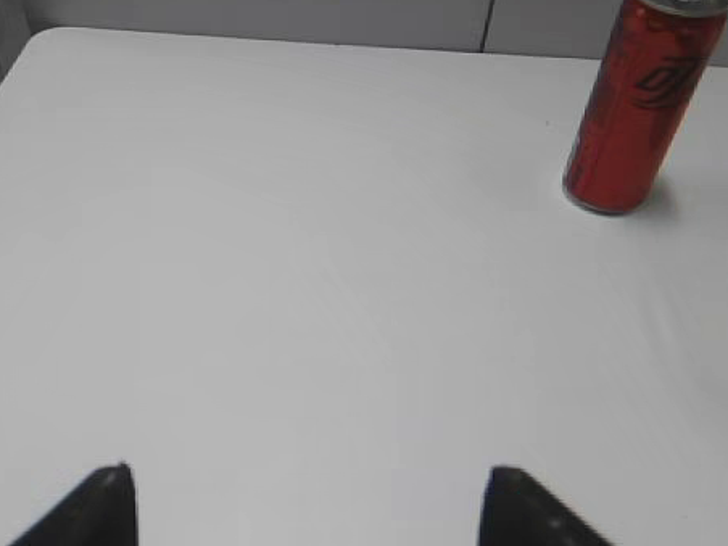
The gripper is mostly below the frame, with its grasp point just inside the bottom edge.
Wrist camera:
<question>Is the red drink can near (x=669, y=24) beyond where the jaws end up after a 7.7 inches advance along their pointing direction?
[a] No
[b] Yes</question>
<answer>[b]</answer>
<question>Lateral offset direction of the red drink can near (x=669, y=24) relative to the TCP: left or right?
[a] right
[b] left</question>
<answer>[a]</answer>
